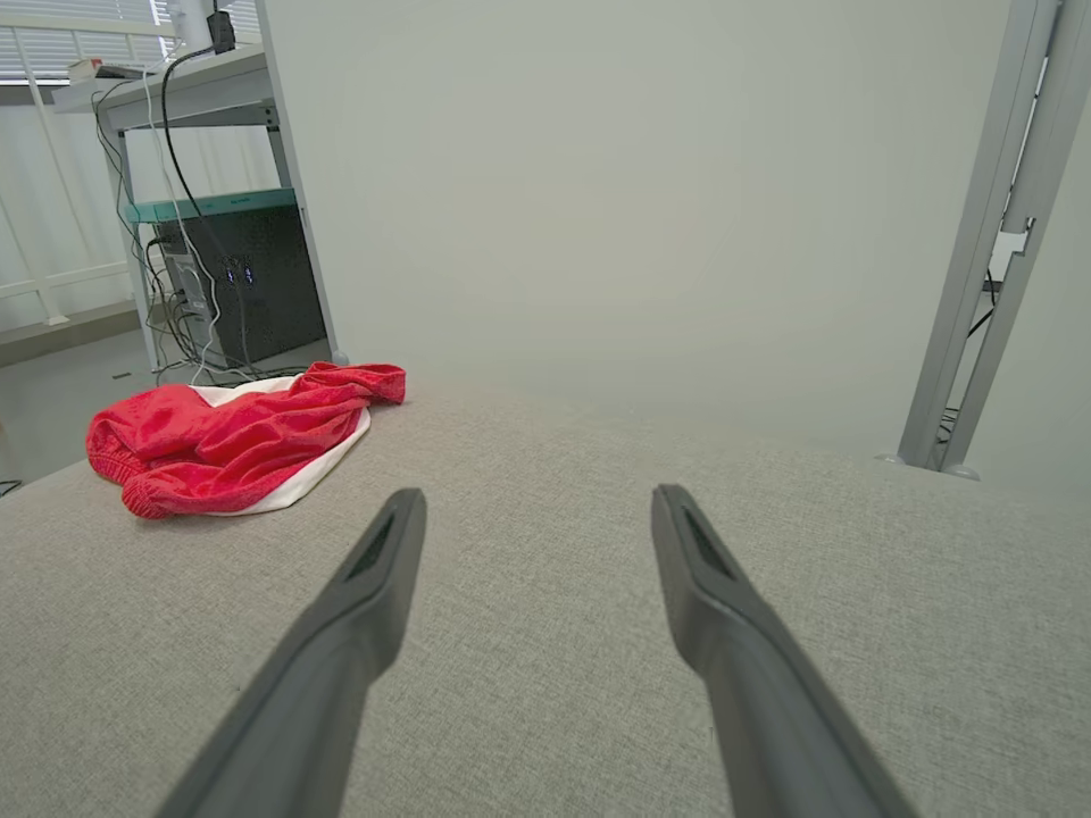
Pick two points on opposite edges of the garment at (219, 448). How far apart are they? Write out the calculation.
Real size ~ 21.6 cm
Edges: (92, 467), (369, 426)
Apparent size = sqrt((369 - 92)**2 + (467 - 426)**2) = 280 px
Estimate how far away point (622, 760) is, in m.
0.201
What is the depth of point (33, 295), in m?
2.689
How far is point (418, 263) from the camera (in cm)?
93.2
